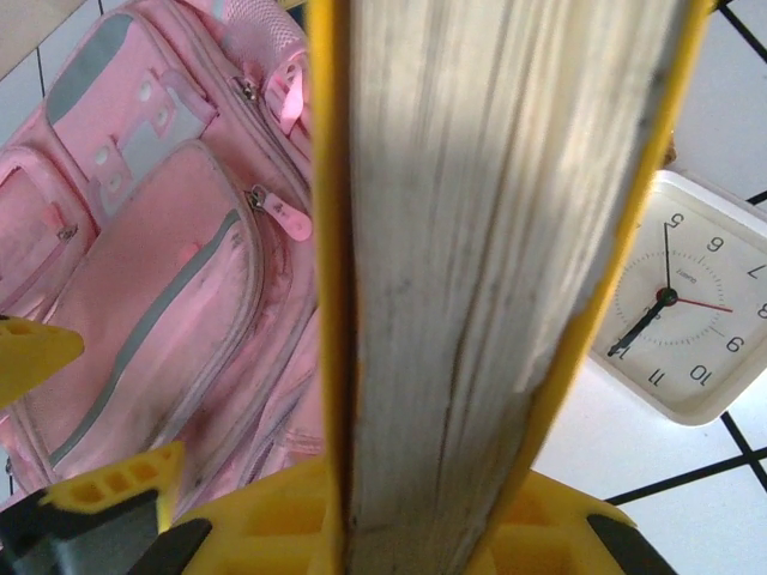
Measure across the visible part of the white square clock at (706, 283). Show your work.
Physical span ~ 9.6 cm
Opposite edges: (659, 409), (735, 208)
Apparent span = sqrt((735 - 659)**2 + (409 - 208)**2) = 215 px
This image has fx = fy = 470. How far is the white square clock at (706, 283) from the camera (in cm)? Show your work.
Depth = focal length * physical span / apparent span = 470 * 9.6 / 215 = 21.0 cm
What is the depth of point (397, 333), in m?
0.05
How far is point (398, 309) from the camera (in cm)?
5.1
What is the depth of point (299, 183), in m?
0.26
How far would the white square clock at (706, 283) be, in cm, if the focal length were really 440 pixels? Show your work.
Depth = focal length * physical span / apparent span = 440 * 9.6 / 215 = 19.6 cm
